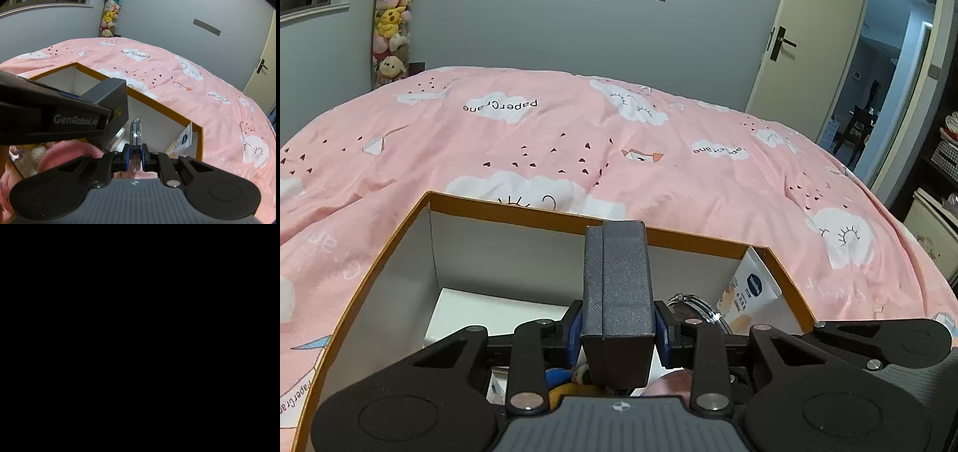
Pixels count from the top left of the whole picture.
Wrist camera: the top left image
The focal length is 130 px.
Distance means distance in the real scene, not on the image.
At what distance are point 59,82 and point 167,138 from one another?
9.79 inches

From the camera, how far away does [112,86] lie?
0.508 feet

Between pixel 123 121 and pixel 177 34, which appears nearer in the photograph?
pixel 123 121

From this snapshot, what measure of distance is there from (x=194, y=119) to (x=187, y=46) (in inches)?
70.03

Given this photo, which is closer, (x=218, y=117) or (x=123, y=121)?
(x=123, y=121)

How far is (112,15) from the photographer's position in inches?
61.78

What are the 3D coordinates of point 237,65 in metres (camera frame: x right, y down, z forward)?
(1.542, -0.756, 1.380)

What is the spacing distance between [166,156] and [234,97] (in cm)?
90.1

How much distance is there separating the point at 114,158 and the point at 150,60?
646 mm

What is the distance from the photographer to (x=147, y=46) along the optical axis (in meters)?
0.743

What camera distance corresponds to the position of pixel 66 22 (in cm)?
114.0

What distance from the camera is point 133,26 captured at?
1.739 meters

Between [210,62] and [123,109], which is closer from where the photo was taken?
[123,109]

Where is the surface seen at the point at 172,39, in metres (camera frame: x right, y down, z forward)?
(0.557, -1.148, 1.640)

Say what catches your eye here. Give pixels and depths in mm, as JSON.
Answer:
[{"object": "round tin", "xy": [136, 136], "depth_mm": 129}]

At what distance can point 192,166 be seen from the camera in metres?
0.071

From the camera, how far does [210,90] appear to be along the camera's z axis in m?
0.655

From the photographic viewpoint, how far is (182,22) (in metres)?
1.431
